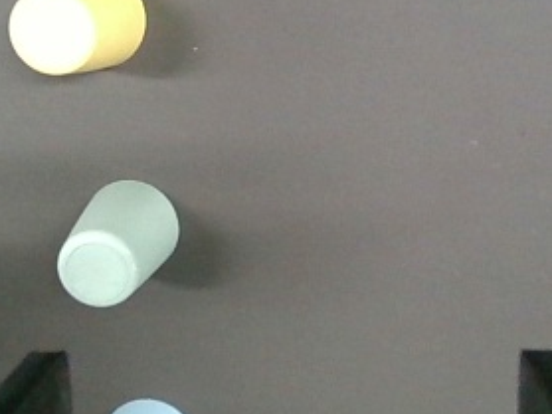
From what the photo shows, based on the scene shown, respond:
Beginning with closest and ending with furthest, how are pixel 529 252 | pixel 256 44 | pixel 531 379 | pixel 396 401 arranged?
pixel 531 379, pixel 256 44, pixel 529 252, pixel 396 401

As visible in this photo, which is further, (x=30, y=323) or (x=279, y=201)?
(x=30, y=323)

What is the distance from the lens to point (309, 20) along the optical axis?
0.553 m

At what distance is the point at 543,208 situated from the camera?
0.587 metres

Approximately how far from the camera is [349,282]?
0.623m

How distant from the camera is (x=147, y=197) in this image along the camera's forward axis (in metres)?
0.600

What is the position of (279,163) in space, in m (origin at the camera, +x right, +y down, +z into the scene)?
(0.004, -0.035, 0.594)

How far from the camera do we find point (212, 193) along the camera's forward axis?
1.991 ft

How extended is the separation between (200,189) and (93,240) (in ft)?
0.337

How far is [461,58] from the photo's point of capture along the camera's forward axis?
21.73 inches

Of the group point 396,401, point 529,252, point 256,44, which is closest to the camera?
point 256,44

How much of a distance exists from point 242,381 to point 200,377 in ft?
0.114

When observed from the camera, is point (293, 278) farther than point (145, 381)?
No

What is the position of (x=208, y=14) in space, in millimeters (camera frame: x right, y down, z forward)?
(-49, -142, 558)

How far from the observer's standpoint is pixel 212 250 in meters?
0.624

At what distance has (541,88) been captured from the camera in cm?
55.4

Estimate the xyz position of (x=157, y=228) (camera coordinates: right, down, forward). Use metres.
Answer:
(-0.088, 0.015, 0.587)

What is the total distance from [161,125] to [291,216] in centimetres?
12.3

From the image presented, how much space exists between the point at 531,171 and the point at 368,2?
0.590 ft

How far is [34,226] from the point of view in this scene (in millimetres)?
630

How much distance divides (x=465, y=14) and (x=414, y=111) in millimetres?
82

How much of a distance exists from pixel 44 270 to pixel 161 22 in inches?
8.90

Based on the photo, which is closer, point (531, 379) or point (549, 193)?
point (531, 379)
